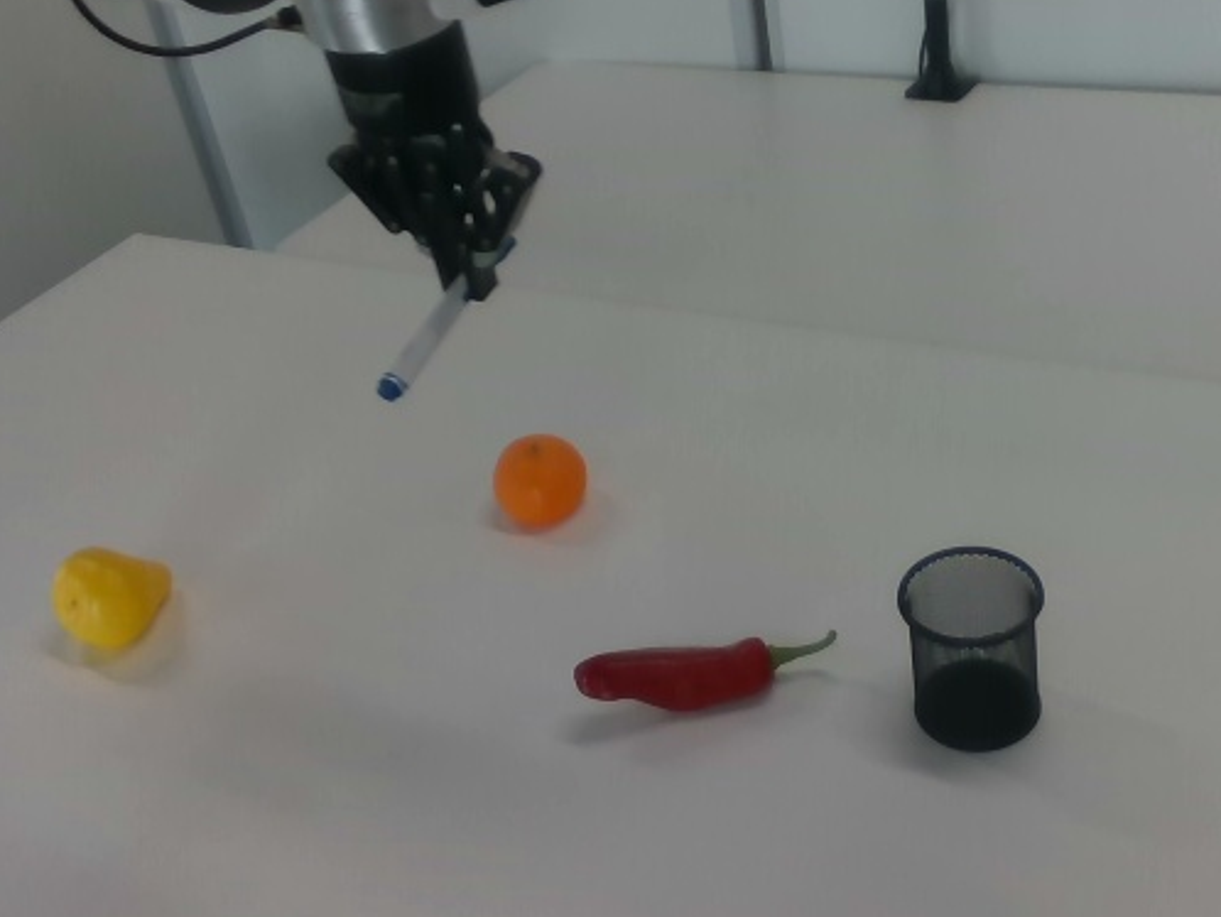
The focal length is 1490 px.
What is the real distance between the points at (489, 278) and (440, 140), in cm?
10.0
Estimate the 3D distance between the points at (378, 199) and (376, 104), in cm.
9.8
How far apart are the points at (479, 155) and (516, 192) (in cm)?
2.8
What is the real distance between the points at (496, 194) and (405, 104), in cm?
7.4
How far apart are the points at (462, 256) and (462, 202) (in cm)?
3.6
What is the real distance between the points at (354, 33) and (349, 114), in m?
0.064
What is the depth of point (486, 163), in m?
0.825
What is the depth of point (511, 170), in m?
0.821
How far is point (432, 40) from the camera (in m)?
0.783
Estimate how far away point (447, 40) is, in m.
0.780
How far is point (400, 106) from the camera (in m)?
0.782
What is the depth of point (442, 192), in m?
0.836
